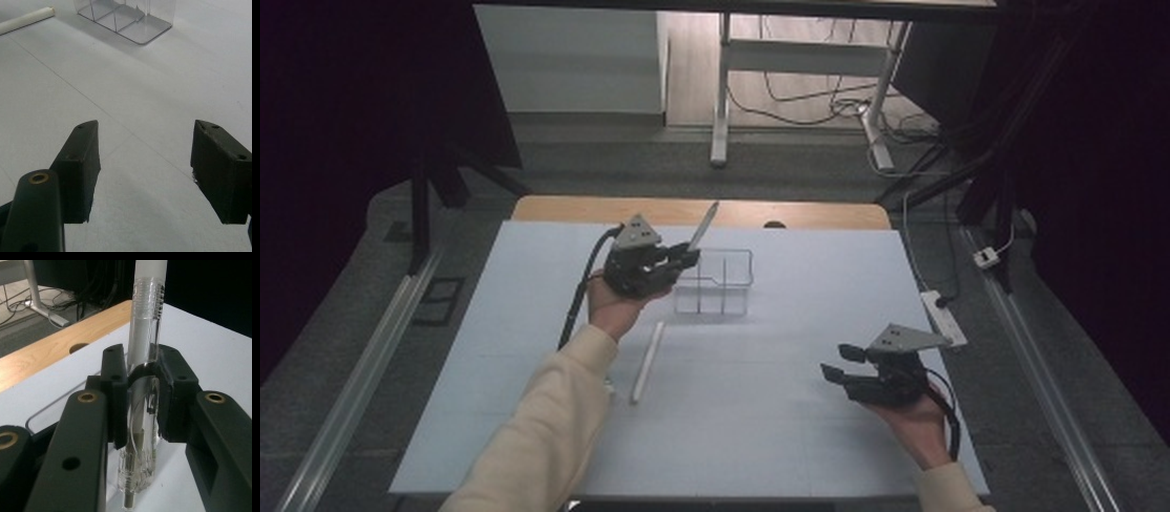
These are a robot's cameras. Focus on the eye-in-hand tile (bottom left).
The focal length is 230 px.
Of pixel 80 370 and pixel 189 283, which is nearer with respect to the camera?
pixel 80 370

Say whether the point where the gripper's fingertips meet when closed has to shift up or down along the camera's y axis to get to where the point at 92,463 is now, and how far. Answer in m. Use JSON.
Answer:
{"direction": "down", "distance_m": 0.023}

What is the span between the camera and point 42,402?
1.002 feet

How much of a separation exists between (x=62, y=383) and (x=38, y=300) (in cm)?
163.3

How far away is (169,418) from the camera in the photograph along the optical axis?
8.9 centimetres

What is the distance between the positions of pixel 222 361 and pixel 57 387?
281 mm

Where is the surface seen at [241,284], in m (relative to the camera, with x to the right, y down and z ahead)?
(0.467, -0.409, 0.920)

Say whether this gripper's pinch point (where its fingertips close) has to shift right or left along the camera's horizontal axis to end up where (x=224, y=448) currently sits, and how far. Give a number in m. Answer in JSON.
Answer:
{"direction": "right", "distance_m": 0.023}

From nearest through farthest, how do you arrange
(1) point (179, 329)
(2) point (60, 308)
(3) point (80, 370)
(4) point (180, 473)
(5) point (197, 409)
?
(5) point (197, 409)
(4) point (180, 473)
(3) point (80, 370)
(1) point (179, 329)
(2) point (60, 308)

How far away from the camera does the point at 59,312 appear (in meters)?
1.812

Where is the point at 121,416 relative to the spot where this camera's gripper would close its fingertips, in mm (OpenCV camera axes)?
(-5, 16, -21)

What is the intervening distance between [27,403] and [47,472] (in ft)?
0.903

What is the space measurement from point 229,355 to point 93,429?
1.341 feet

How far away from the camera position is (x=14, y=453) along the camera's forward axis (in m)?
0.058

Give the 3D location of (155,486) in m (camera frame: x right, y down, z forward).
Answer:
(0.031, 0.104, 0.236)

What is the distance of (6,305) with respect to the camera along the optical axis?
1804 mm

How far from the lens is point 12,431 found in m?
0.066

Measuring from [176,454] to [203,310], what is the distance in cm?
99.3

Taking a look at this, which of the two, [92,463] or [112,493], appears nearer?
[92,463]

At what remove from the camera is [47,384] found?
33.0 cm

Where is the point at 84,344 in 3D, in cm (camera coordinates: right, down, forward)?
(-8.1, -8.1, 44.4)

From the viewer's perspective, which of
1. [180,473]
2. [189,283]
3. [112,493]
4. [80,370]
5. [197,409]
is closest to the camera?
[197,409]

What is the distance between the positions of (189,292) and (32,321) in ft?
3.742

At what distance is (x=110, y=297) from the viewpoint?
152.9 cm

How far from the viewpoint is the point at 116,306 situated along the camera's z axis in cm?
57.0

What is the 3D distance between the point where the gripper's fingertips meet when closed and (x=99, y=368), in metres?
0.260

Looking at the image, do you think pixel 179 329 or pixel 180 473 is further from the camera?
pixel 179 329
